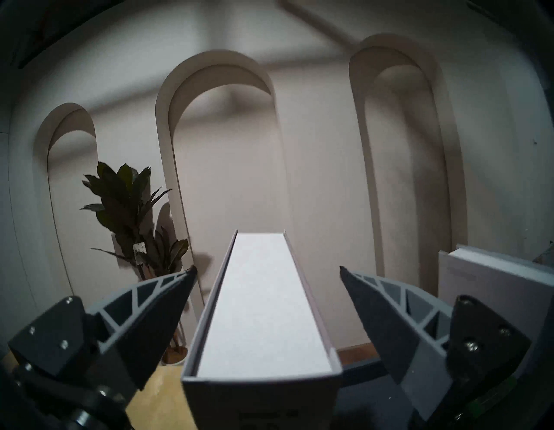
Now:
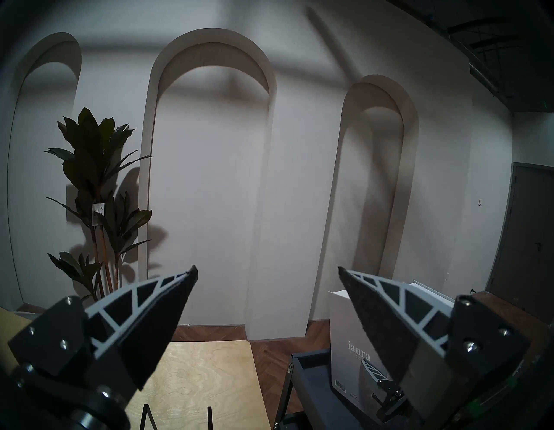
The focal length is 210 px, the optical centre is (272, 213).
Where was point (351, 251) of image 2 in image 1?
[412, 233]
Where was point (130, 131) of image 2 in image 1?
[148, 171]
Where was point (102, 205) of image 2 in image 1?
[142, 244]
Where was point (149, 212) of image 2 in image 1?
[185, 240]
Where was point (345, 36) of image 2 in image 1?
[327, 10]
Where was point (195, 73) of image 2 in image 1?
[197, 101]
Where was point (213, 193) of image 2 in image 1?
[244, 208]
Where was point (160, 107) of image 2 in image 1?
[176, 142]
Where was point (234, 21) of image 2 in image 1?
[214, 40]
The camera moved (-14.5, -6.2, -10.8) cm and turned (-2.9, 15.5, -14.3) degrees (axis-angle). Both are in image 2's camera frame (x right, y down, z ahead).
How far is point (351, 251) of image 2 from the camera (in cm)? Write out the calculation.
Same point in image 1: (412, 233)
Lens distortion: too large to triangulate
Depth ≈ 191.4 cm
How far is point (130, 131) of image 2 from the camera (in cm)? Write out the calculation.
Same point in image 1: (148, 171)
Lens distortion: too large to triangulate
Depth ≈ 97.0 cm
